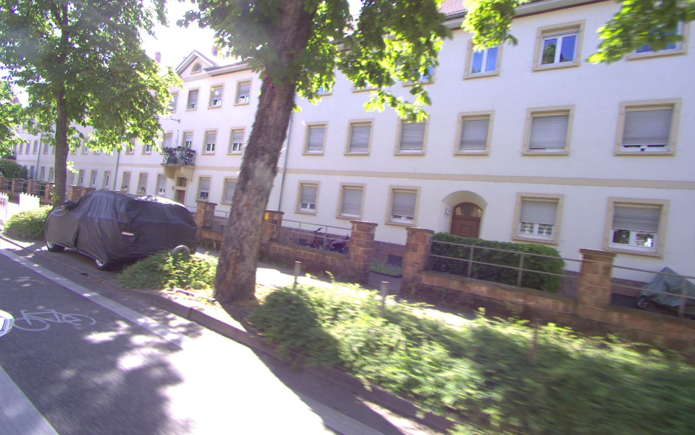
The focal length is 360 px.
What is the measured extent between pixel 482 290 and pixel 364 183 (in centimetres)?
986

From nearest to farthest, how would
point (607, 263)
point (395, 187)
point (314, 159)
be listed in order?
point (607, 263), point (395, 187), point (314, 159)

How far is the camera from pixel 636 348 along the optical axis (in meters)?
6.23

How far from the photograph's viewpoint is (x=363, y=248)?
31.2 feet

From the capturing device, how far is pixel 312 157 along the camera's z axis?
1868 centimetres

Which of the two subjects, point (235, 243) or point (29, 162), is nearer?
point (235, 243)

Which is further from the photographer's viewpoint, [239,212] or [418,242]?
[418,242]

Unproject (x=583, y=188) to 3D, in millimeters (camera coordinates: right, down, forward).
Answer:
(7866, -1241, 11979)

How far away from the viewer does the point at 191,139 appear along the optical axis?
82.3ft

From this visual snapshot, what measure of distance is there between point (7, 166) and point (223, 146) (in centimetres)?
3339

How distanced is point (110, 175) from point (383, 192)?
2726 cm

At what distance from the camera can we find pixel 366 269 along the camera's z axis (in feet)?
31.5

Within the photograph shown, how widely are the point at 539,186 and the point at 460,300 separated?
279 inches

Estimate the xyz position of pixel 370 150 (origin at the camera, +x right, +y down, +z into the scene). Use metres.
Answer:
(1.01, -3.44, 16.71)

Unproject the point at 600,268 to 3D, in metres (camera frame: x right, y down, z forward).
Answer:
(4.70, 0.74, 6.68)

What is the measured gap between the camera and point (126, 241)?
7.20m

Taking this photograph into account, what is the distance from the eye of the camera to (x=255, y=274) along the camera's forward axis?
6.08 metres

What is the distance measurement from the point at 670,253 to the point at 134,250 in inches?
567

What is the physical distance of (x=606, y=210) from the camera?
1160cm

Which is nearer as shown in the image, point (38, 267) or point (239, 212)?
point (239, 212)

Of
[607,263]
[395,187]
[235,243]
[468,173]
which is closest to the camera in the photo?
[235,243]

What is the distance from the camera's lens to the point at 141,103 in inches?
432

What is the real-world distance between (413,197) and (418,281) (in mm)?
7476
